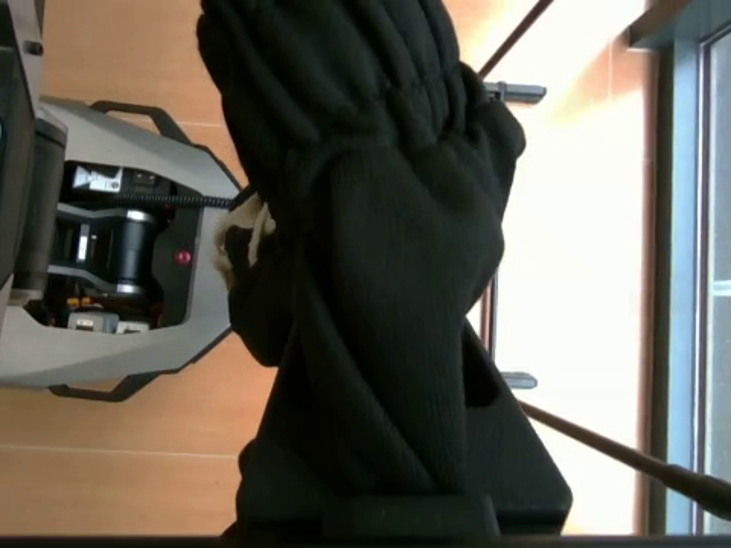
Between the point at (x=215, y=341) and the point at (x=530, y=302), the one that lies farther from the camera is the point at (x=530, y=302).
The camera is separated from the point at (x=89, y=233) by 0.9m.
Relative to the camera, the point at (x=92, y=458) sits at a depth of 1.1m.
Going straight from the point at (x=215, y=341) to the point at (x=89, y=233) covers 0.3m.
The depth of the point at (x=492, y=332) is 1.3m.
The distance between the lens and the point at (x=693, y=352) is 1.3m.
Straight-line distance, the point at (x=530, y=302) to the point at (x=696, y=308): 0.4m.
